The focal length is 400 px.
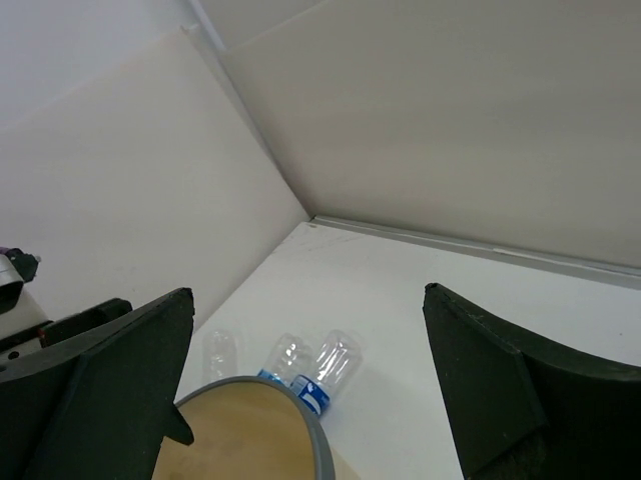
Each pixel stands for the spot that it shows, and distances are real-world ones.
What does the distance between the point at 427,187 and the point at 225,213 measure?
485 mm

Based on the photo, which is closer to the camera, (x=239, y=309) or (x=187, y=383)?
(x=187, y=383)

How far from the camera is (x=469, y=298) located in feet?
2.163

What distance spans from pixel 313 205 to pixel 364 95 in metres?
0.443

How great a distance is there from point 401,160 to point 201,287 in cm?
54.8

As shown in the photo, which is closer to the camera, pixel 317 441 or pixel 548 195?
pixel 317 441

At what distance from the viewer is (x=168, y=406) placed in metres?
0.123

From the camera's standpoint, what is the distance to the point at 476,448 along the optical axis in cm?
10.0

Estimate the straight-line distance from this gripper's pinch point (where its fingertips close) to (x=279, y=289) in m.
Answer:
0.770

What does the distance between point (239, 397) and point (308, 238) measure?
0.617m

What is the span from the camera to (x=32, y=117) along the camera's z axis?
70.2cm

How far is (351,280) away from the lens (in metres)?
0.824

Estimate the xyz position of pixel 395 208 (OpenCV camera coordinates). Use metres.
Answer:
(0.160, -0.076, 0.876)

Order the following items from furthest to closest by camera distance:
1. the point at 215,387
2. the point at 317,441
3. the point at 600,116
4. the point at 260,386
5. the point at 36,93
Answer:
the point at 36,93 > the point at 600,116 > the point at 215,387 > the point at 260,386 > the point at 317,441

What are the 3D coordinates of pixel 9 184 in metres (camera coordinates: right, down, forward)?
(-0.554, -0.103, 0.692)

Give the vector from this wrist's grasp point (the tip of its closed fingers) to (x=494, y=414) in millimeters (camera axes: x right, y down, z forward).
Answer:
(44, 20, -60)

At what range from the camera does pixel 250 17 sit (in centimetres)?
76.6

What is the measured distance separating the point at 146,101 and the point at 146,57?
0.293ft

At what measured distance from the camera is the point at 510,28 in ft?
1.556

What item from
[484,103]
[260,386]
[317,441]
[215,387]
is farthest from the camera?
[484,103]

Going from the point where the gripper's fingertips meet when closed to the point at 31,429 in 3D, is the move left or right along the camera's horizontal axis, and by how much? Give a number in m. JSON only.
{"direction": "left", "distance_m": 0.044}

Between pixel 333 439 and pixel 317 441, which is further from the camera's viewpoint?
pixel 333 439

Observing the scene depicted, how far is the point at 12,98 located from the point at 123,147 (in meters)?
0.190

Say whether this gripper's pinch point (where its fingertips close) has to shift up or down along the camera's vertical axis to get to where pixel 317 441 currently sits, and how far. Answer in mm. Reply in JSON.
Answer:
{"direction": "down", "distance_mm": 143}

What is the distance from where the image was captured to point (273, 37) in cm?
76.2

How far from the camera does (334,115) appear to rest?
0.800m

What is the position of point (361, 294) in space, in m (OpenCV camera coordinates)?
(0.076, 0.102, 0.780)
